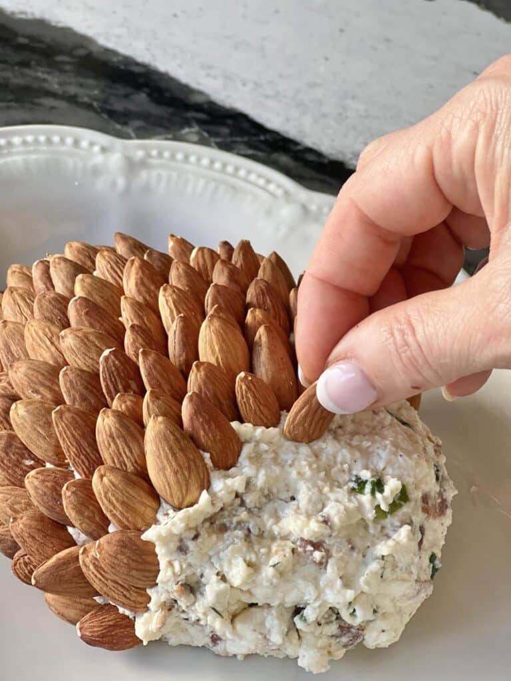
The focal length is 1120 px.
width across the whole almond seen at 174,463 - 13 millimetres
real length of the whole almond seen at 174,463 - 22 millimetres
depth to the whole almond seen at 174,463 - 254 millimetres
